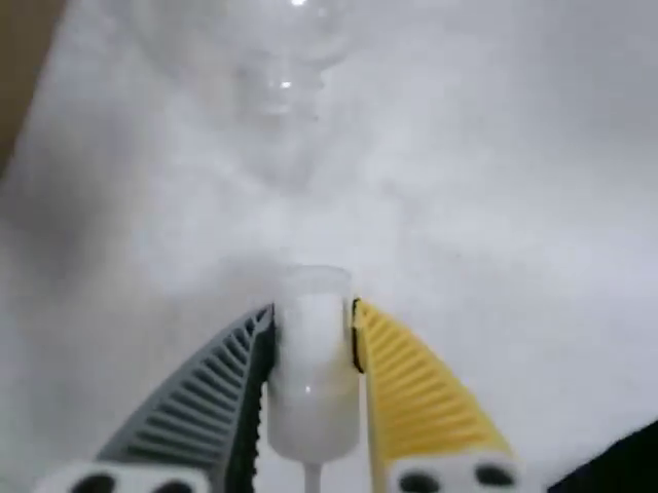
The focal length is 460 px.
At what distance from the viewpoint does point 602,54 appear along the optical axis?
11.9 cm

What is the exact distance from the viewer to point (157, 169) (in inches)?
5.17

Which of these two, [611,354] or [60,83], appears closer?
[60,83]

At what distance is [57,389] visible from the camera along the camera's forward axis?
0.526 feet

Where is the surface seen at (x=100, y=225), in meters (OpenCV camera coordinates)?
(-0.068, -0.006, 0.138)

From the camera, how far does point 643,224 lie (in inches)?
5.32

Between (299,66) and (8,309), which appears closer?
(299,66)

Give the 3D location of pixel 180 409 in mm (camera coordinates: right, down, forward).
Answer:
(-29, 31, 90)

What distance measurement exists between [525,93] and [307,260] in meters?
0.075

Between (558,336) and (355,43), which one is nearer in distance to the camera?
(355,43)

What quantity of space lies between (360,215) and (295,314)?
36 mm

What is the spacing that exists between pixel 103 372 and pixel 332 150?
0.352 feet

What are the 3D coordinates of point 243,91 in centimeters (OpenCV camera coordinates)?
(-2.3, -4.1, 12.4)

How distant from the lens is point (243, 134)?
5.02 inches

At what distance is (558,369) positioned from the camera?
0.502 ft

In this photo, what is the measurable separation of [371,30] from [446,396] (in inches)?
3.52

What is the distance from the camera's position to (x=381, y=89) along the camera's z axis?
0.404 feet

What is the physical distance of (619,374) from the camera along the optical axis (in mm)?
153

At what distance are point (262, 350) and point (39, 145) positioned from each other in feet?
0.283

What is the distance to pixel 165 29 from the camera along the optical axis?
0.118m

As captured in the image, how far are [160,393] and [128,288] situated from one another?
0.062 meters
